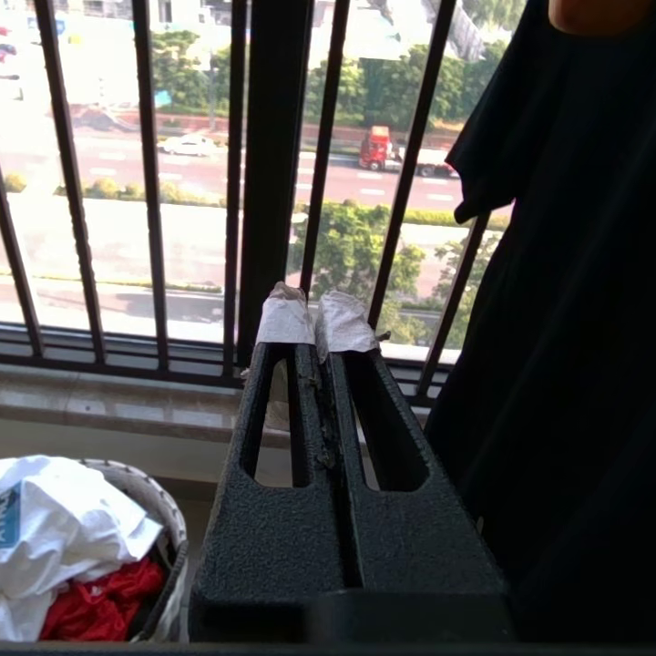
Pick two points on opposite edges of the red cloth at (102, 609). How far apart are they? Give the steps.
Real size ≈ 16.3 cm
Endpoints: (42, 628), (157, 592)
Apparent size = sqrt((157 - 42)^2 + (628 - 592)^2) = 121 px
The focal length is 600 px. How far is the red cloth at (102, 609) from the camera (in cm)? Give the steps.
Depth = focal length * real size / apparent size = 600 * 16.3 / 121 = 80.8 cm
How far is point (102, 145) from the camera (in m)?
0.91
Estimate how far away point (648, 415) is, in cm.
40.7
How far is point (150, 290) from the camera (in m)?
1.11
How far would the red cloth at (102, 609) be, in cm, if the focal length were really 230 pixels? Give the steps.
Depth = focal length * real size / apparent size = 230 * 16.3 / 121 = 31.0 cm
